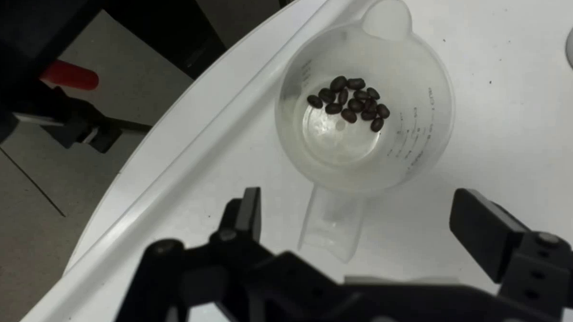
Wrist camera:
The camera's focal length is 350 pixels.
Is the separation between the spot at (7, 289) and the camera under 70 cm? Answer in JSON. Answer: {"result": false}
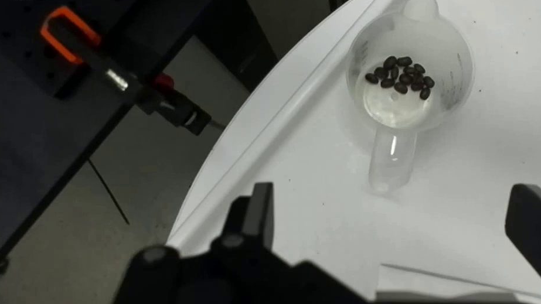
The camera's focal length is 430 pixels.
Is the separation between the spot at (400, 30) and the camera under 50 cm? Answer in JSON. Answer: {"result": true}
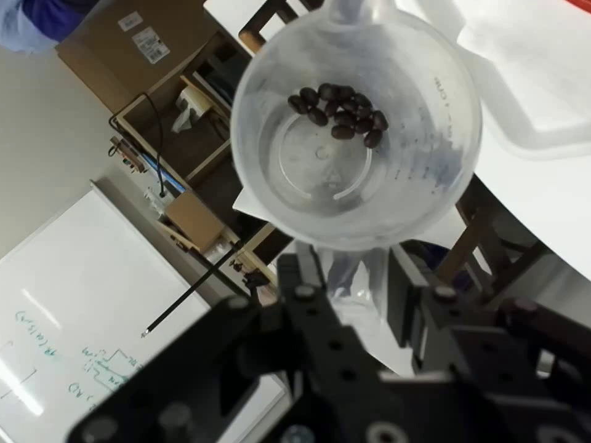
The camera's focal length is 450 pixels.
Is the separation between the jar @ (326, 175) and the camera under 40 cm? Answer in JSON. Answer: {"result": true}
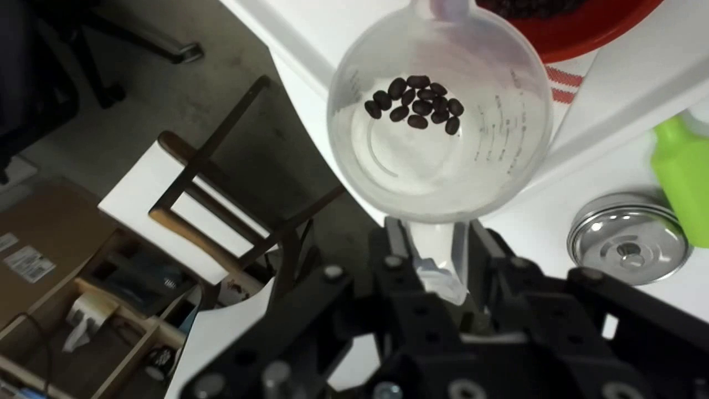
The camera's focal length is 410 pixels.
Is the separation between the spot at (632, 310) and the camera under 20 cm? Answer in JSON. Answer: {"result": true}
